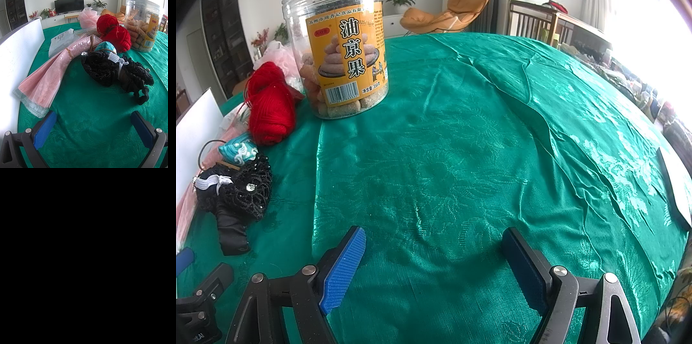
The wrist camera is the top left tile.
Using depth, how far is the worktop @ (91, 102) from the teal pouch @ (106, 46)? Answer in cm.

9.4 cm

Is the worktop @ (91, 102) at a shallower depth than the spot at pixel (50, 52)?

yes

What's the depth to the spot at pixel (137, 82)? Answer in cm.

9.4 cm

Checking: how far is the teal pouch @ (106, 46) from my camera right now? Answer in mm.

134 mm

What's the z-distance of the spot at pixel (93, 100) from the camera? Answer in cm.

11.7 cm

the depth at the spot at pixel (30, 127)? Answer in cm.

9.7 cm

